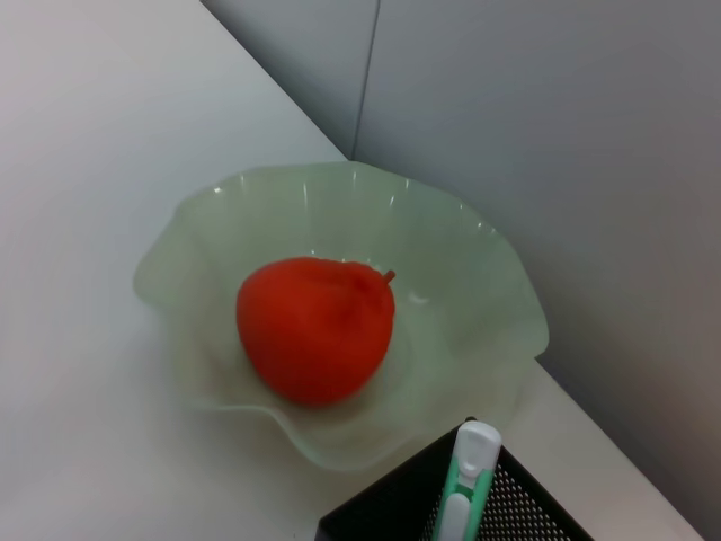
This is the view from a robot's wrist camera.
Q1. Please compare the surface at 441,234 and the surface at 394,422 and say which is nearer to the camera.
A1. Weighing the surface at 441,234 against the surface at 394,422 for camera distance, the nearer is the surface at 394,422.

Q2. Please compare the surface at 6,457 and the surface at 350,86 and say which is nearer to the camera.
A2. Weighing the surface at 6,457 against the surface at 350,86 for camera distance, the nearer is the surface at 6,457.

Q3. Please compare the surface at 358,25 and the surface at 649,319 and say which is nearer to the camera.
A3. Weighing the surface at 358,25 against the surface at 649,319 for camera distance, the nearer is the surface at 649,319.

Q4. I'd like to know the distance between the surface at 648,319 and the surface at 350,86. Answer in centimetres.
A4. The distance of the surface at 648,319 from the surface at 350,86 is about 29.6 cm.

